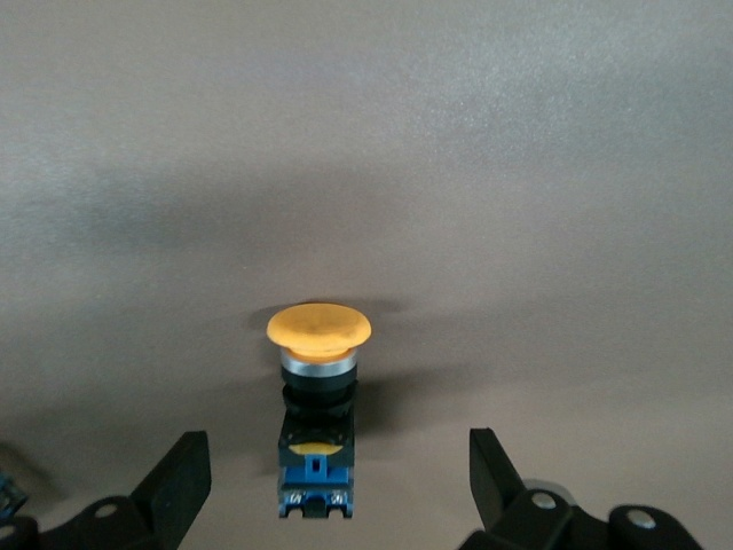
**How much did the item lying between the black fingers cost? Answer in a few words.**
Can't tell from the photo

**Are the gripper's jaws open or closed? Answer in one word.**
Open

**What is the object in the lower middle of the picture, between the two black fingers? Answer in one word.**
Button

**What's farther from the viewpoint: point 434,481 or the yellow button near 322,327?**
Point 434,481

**Camera distance of point 407,226, in inches?**
7.1 inches

**What's the distance between the yellow button near 322,327 and point 407,226, in inches?**
2.1 inches

